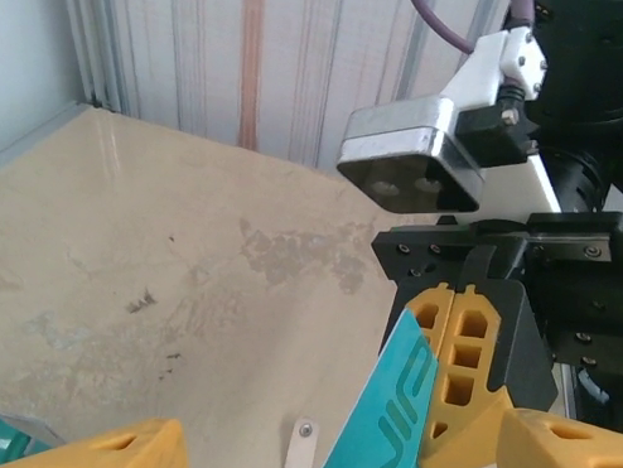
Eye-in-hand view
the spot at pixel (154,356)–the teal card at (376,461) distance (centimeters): 35.8
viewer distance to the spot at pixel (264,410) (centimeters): 42.7
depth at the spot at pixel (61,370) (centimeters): 43.4
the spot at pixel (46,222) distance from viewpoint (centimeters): 57.2
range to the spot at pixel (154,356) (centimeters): 45.6
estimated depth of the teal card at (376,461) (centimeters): 14.1
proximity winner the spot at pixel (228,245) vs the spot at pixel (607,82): spot at pixel (607,82)
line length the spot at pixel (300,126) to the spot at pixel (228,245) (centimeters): 27.3
